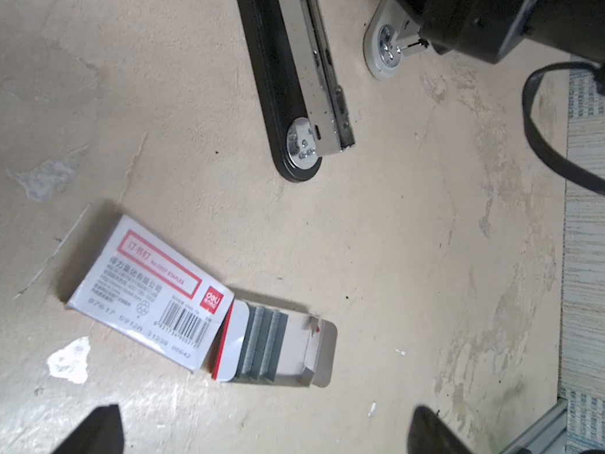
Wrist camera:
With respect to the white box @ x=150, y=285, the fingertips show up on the right side of the frame.
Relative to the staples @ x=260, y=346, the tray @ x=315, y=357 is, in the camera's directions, 3cm to the right, 1cm down and 2cm forward.
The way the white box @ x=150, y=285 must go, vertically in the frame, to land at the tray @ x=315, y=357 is down.
